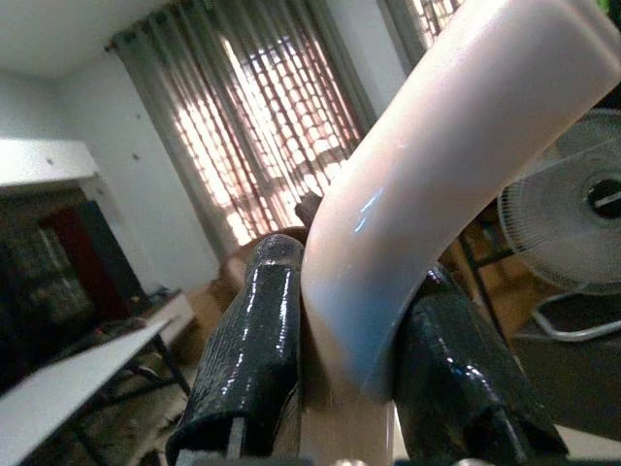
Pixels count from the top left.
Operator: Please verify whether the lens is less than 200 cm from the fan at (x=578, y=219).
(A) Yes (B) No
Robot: A
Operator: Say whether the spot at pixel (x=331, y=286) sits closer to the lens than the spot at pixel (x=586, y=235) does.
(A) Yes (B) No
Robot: A
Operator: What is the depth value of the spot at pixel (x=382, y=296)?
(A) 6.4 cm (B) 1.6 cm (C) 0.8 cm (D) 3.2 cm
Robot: A
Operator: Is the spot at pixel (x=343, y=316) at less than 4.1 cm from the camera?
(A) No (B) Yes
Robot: A
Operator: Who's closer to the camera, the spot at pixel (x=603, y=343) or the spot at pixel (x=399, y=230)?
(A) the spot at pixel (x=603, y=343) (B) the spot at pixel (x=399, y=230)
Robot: B
